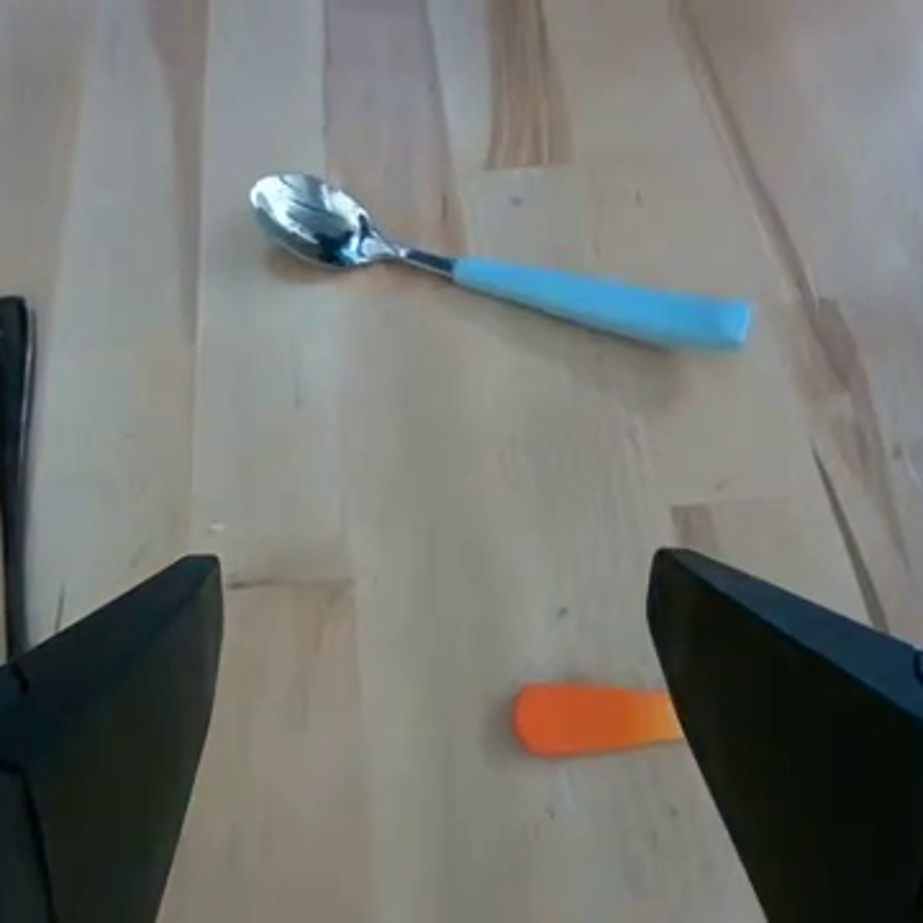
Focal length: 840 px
Should the gripper translate right or left in the image frame to decrease separation from the dark spoon at (6, 324)?
left
Which horizontal direction does the dark spoon at (6, 324) take toward the blue-handled spoon at (314, 219) in this image, right or left?
right
